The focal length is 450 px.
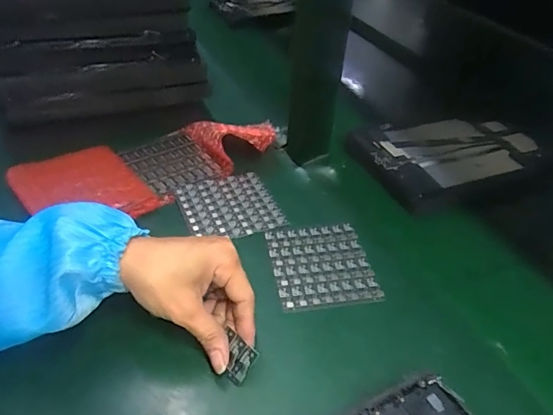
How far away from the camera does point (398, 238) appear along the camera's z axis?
0.483 meters

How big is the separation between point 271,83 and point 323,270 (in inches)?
20.78

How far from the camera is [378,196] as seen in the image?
0.519m

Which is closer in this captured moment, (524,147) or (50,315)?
(50,315)

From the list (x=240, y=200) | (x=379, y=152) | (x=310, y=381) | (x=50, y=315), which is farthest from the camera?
(x=379, y=152)

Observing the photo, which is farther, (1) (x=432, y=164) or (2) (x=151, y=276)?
(1) (x=432, y=164)

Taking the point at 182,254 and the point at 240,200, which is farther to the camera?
the point at 240,200

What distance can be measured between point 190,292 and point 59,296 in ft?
0.288

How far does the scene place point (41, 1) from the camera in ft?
1.616

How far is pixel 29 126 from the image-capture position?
1.731ft

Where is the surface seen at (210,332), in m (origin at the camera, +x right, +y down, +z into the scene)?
(-0.049, 0.092, 0.330)

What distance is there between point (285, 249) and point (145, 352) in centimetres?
16.3

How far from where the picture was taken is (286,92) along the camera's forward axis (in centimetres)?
85.0

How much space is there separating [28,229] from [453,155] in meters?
0.481

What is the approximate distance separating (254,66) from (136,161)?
40.5 centimetres

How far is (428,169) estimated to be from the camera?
54.2 centimetres

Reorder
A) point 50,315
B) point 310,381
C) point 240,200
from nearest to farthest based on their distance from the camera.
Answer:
point 50,315
point 310,381
point 240,200

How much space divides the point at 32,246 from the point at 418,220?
0.379m

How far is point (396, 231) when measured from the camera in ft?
1.608

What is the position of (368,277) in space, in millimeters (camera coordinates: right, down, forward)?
(87, 66, 420)

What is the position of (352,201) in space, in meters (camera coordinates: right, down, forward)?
(0.089, -0.006, 0.519)

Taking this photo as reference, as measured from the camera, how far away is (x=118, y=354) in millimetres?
353

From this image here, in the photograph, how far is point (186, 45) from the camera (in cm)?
56.2
